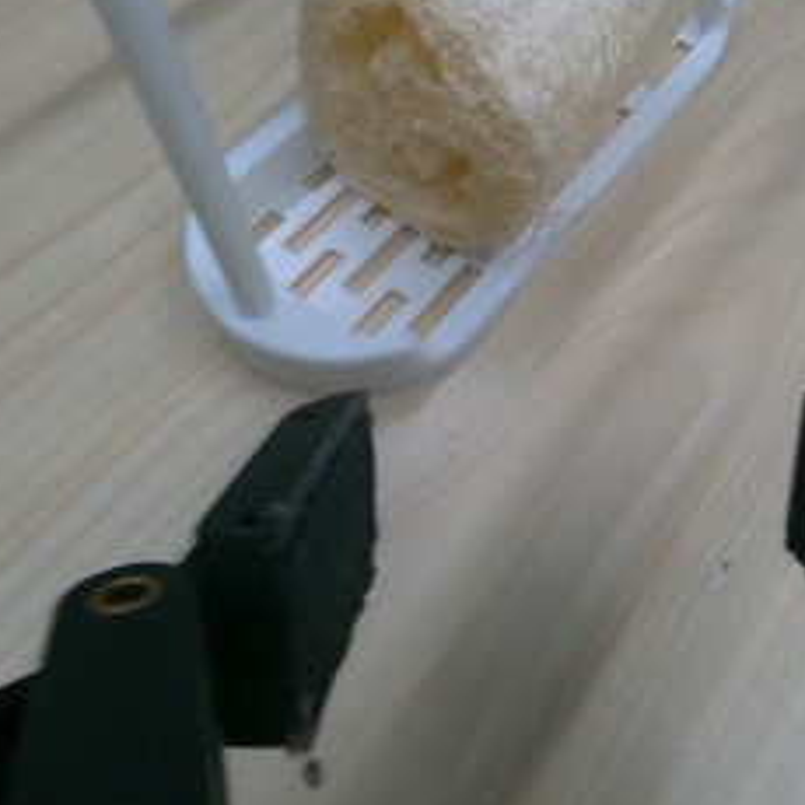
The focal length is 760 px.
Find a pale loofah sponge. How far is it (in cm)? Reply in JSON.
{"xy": [470, 75], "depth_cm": 13.2}
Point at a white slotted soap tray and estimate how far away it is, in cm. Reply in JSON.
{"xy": [386, 306], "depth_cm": 16.7}
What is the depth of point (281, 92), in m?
0.197
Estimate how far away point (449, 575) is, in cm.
14.2
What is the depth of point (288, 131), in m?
0.172
